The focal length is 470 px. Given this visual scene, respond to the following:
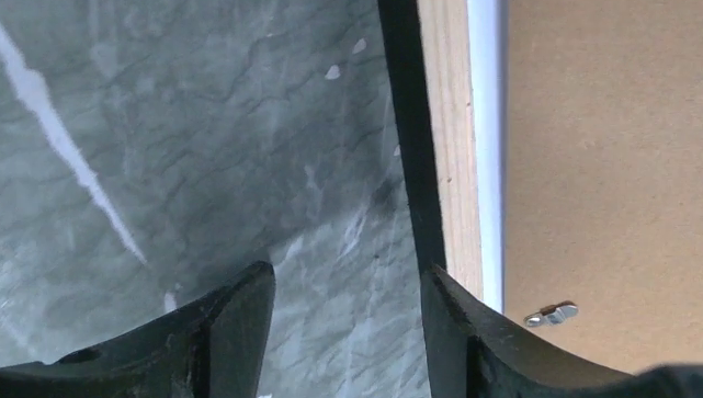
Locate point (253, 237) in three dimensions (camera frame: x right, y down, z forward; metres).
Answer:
(-0.030, 0.012, 0.145)

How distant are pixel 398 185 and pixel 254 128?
55 mm

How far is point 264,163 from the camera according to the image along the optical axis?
13.7cm

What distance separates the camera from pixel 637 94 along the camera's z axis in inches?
6.69

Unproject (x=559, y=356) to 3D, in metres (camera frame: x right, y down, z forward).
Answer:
(0.034, 0.026, 0.075)

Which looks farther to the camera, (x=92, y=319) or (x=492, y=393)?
(x=92, y=319)

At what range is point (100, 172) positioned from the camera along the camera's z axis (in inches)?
4.66

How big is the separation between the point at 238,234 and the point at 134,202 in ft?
0.10

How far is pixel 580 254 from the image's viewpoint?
20.0 cm

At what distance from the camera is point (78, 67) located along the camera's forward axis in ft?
0.35

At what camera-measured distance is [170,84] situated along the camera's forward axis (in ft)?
0.39

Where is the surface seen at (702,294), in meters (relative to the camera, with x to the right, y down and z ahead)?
(0.162, 0.044, 0.210)

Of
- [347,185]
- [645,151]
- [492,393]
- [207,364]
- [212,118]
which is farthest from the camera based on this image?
[645,151]

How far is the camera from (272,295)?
14.8cm

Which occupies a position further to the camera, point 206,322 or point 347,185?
point 347,185

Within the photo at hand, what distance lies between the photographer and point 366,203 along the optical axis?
16.0 centimetres

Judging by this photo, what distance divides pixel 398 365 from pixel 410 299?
1.37 inches

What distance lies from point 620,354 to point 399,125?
0.17 m

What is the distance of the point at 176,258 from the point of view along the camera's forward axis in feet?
0.45

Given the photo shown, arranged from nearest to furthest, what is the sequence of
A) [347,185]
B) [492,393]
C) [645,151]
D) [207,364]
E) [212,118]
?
[492,393] < [207,364] < [212,118] < [347,185] < [645,151]

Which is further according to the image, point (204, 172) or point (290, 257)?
point (290, 257)

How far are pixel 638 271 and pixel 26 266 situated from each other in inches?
8.86

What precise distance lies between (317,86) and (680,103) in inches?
5.40
